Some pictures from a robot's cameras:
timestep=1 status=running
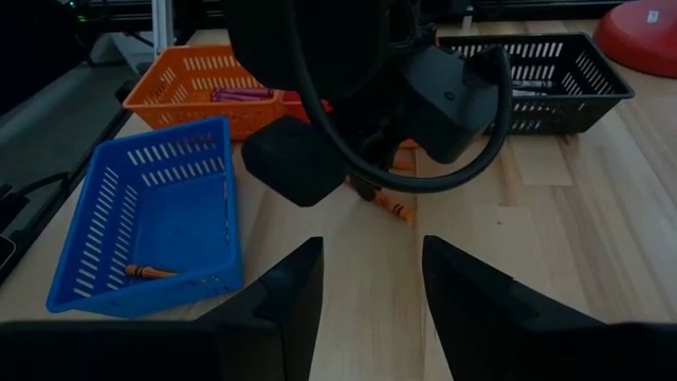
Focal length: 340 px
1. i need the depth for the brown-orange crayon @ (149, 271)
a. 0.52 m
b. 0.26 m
b. 0.26 m
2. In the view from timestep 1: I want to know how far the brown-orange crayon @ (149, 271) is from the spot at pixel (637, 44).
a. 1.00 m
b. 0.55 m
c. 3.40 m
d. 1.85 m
b. 0.55 m
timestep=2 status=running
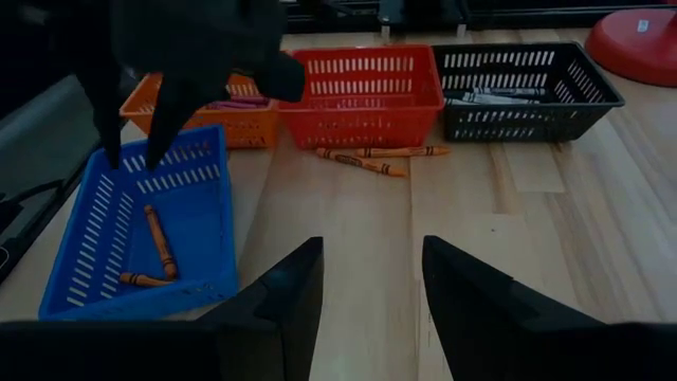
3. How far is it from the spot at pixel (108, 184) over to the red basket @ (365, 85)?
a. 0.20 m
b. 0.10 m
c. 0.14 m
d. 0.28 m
d. 0.28 m
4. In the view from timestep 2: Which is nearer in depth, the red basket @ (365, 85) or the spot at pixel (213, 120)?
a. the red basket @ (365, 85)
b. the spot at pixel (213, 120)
b. the spot at pixel (213, 120)
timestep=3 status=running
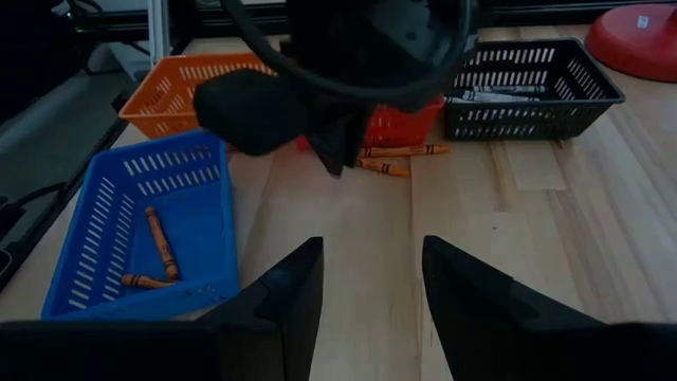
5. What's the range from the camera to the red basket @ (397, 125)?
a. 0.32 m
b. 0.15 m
a. 0.32 m
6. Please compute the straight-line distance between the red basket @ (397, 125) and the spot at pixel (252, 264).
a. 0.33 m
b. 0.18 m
b. 0.18 m
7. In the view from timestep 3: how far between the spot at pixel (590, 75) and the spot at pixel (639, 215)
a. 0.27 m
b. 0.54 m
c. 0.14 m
c. 0.14 m
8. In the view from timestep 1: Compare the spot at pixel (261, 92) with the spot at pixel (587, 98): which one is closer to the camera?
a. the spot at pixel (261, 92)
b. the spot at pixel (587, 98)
b. the spot at pixel (587, 98)
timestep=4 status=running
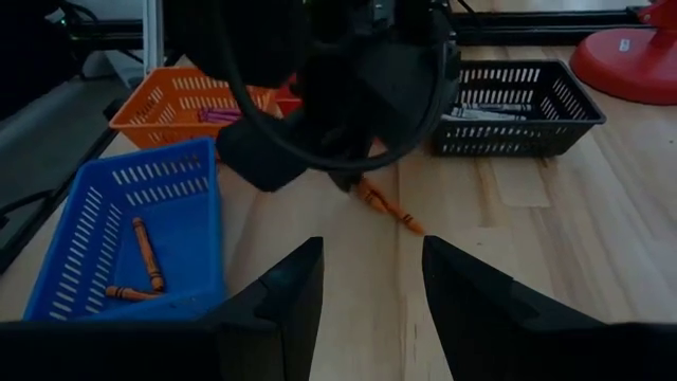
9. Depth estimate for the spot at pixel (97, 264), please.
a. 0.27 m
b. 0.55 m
a. 0.27 m
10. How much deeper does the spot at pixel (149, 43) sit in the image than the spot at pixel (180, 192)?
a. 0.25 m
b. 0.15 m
b. 0.15 m
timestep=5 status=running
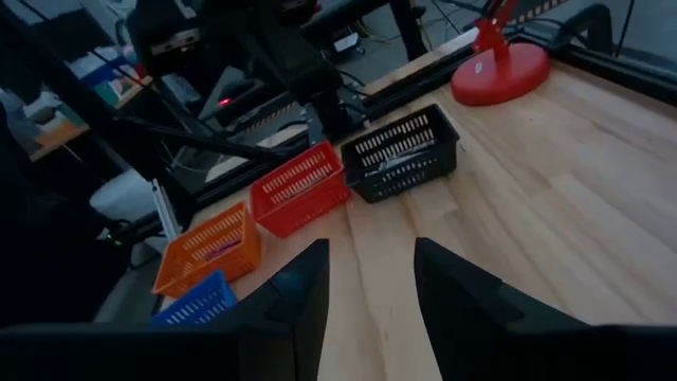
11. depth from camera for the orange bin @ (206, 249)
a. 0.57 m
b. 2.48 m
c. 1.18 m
a. 0.57 m
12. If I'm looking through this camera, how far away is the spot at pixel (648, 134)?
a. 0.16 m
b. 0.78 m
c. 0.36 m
c. 0.36 m
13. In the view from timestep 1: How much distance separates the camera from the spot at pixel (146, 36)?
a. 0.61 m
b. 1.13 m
a. 0.61 m
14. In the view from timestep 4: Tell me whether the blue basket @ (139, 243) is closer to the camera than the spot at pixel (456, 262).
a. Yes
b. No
b. No
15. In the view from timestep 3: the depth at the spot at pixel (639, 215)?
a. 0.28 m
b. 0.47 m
a. 0.28 m
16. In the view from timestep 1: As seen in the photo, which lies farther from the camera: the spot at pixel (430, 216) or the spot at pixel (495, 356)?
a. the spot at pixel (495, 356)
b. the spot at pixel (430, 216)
b. the spot at pixel (430, 216)
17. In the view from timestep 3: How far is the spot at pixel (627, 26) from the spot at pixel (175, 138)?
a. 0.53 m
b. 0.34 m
a. 0.53 m
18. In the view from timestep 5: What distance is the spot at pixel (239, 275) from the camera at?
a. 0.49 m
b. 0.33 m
a. 0.49 m
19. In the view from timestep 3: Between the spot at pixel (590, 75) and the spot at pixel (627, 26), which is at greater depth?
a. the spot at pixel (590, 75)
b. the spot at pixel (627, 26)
b. the spot at pixel (627, 26)
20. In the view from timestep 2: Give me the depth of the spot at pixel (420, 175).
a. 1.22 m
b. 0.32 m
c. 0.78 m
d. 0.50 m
b. 0.32 m
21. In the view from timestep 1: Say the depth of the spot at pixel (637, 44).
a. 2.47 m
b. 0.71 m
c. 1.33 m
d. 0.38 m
d. 0.38 m
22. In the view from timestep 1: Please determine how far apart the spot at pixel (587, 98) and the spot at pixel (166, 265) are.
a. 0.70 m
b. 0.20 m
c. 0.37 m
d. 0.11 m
c. 0.37 m
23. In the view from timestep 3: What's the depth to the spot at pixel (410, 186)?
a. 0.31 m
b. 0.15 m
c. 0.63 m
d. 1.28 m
a. 0.31 m
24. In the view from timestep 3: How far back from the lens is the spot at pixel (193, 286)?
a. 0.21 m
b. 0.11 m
a. 0.21 m
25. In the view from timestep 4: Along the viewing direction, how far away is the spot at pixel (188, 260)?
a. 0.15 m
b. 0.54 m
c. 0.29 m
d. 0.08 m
c. 0.29 m
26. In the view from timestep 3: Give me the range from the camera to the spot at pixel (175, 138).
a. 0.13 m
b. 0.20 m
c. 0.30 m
c. 0.30 m
